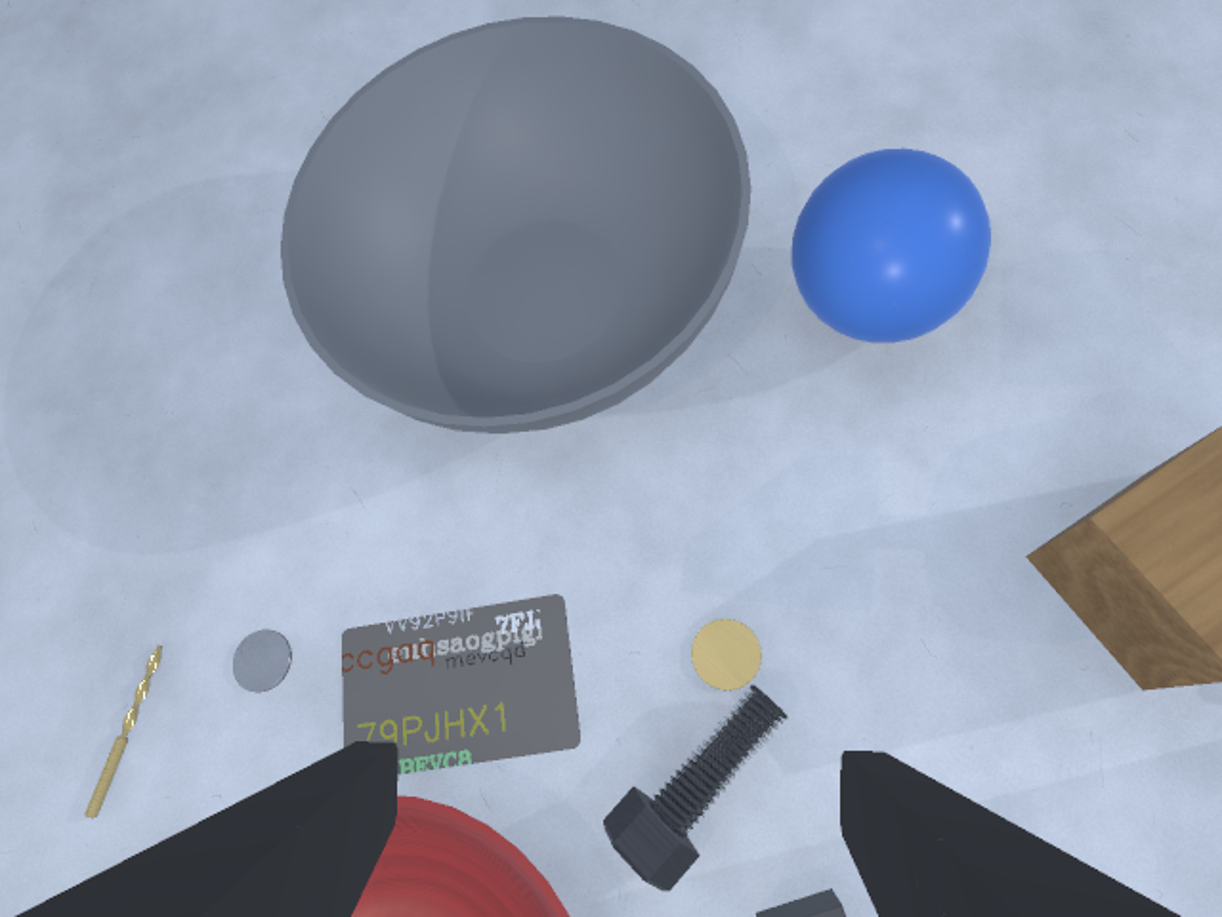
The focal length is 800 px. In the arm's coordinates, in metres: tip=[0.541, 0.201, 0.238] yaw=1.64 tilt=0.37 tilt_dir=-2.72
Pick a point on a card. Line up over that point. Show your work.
Card: at (463, 684)
Where the gripper would land: (672, 759)
Gap right in the picture ≈ -0.076 m
Gap up in the picture ≈ 0.023 m
Picture right, in the arm's axes = (cos(yaw), sin(yaw)) = (cos(1.64), sin(1.64)) = (-0.069, 0.998)
Picture up, in the arm's axes = (-sin(yaw), cos(yaw)) = (-0.998, -0.069)
Move = gap right * picture right + gap up * picture up = -0.076 * (-0.069, 0.998) + 0.023 * (-0.998, -0.069) = (-0.018, -0.077) m
New position = tip + move = (0.541, 0.201) + (-0.018, -0.077) = (0.523, 0.124) m
Length of the move = sqrt((-0.018)^2 + (-0.077)^2) = 0.079 m
Lined up already (within 0.02 m)? 0.079 >= 0.02, so no
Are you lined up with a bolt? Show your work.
Bolt: at (671, 814)
Where the gripper would land: (672, 759)
Gap right in the picture ≈ 0.000 m
Gap up in the picture ≈ -0.015 m
Picture right, in the arm's axes = (cos(yaw), sin(yaw)) = (cos(1.64), sin(1.64)) = (-0.069, 0.998)
Picture up, in the arm's axes = (-sin(yaw), cos(yaw)) = (-0.998, -0.069)
Move = gap right * picture right + gap up * picture up = 0.000 * (-0.069, 0.998) + (-0.015) * (-0.998, -0.069) = (0.015, 0.001) m
New position = tip + move = (0.541, 0.201) + (0.015, 0.001) = (0.556, 0.202) m
Length of the move = sqrt(0.015^2 + 0.001^2) = 0.015 m
Lined up (within 0.02 m)? 0.015 < 0.02, so yes
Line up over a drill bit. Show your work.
Drill bit: at (121, 740)
Where the gripper would land: (672, 759)
Gap right in the picture ≈ -0.204 m
Gap up in the picture ≈ 0.002 m
Picture right, in the arm's axes = (cos(yaw), sin(yaw)) = (cos(1.64), sin(1.64)) = (-0.069, 0.998)
Picture up, in the arm's axes = (-sin(yaw), cos(yaw)) = (-0.998, -0.069)
Move = gap right * picture right + gap up * picture up = -0.204 * (-0.069, 0.998) + 0.002 * (-0.998, -0.069) = (0.012, -0.204) m
New position = tip + move = (0.541, 0.201) + (0.012, -0.204) = (0.553, -0.003) m
Length of the move = sqrt(0.012^2 + (-0.204)^2) = 0.204 m
Lined up already (within 0.02 m)? 0.204 >= 0.02, so no
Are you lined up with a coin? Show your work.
Coin: at (726, 654)
Where the gripper would land: (672, 759)
Gap right in the picture ≈ 0.018 m
Gap up in the picture ≈ 0.035 m
Picture right, in the arm's axes = (cos(yaw), sin(yaw)) = (cos(1.64), sin(1.64)) = (-0.069, 0.998)
Picture up, in the arm's axes = (-sin(yaw), cos(yaw)) = (-0.998, -0.069)
Move = gap right * picture right + gap up * picture up = 0.018 * (-0.069, 0.998) + 0.035 * (-0.998, -0.069) = (-0.036, 0.016) m
New position = tip + move = (0.541, 0.201) + (-0.036, 0.016) = (0.505, 0.217) m
Length of the move = sqrt((-0.036)^2 + 0.016^2) = 0.039 m
Lined up (within 0.02 m)? 0.039 >= 0.02, so no
